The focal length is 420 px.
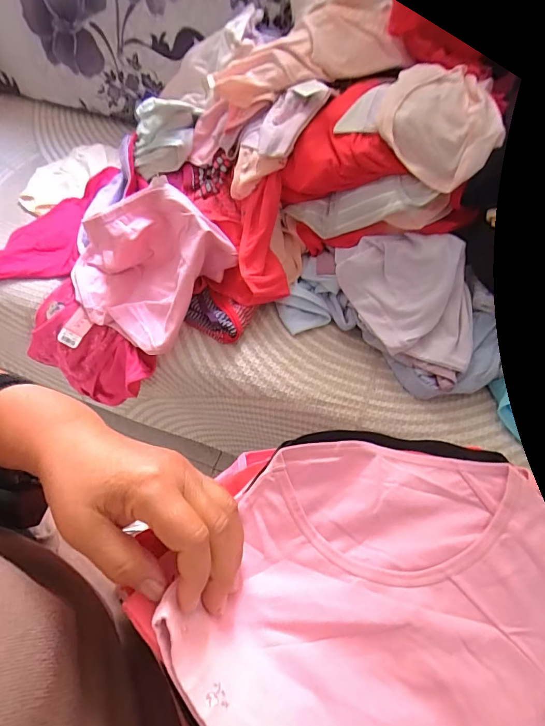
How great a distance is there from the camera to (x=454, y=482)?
298mm

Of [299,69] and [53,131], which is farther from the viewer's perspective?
[53,131]

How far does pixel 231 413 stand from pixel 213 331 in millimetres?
123

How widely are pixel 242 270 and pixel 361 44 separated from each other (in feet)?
1.210

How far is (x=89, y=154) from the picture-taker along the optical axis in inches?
33.29

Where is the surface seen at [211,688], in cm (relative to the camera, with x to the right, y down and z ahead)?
(-3.2, 16.9, 21.7)

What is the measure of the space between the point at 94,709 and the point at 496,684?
9.19 inches

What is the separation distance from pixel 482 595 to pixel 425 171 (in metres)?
0.447

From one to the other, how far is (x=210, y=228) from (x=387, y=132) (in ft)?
0.809

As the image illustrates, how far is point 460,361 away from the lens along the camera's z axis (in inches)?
19.91

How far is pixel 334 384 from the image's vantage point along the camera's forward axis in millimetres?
542

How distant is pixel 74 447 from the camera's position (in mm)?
248

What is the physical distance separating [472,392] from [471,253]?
0.562 feet

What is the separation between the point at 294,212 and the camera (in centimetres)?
60.0

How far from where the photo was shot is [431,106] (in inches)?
19.35

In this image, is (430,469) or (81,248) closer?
(430,469)

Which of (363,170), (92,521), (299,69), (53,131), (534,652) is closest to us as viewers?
(92,521)

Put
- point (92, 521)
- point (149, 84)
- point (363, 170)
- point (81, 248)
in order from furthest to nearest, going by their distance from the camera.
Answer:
point (149, 84)
point (81, 248)
point (363, 170)
point (92, 521)

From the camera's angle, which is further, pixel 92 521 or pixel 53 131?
pixel 53 131

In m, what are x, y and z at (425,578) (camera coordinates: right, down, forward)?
(0.098, 0.138, 0.268)

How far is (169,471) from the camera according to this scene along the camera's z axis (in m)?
0.241

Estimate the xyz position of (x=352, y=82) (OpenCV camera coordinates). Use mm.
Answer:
(115, -404, 602)

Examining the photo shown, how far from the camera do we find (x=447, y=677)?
0.243 m
